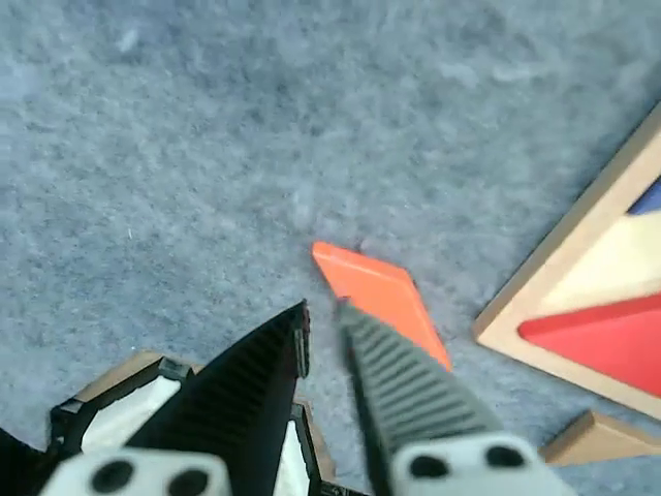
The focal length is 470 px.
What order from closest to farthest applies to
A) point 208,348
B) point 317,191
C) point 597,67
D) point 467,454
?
point 467,454 < point 597,67 < point 317,191 < point 208,348

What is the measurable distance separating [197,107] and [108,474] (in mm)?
103

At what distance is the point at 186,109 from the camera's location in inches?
5.56

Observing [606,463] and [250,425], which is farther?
[606,463]

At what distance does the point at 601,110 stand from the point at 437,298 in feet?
0.257

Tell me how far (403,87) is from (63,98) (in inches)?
4.03

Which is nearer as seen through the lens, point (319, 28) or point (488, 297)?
point (319, 28)

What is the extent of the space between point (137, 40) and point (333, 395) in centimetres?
15.2

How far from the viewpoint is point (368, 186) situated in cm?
15.0

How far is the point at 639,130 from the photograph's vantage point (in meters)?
0.131

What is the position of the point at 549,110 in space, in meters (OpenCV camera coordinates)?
(0.062, -0.039, 0.132)

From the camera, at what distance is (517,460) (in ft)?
0.244

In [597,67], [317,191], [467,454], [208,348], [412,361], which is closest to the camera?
[467,454]

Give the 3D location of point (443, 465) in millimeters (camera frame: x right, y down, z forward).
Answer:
(18, 34, 74)

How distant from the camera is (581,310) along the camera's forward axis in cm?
16.4

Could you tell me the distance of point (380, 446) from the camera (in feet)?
0.261

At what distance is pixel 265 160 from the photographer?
0.148 metres

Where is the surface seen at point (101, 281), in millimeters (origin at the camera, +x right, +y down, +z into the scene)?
(-88, 13, 181)

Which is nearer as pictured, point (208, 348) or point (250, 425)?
point (250, 425)

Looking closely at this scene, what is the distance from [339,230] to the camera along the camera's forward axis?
0.159m

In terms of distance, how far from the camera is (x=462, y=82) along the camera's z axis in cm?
13.0

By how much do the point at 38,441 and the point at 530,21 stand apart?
0.935ft

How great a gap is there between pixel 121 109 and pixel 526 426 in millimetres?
200
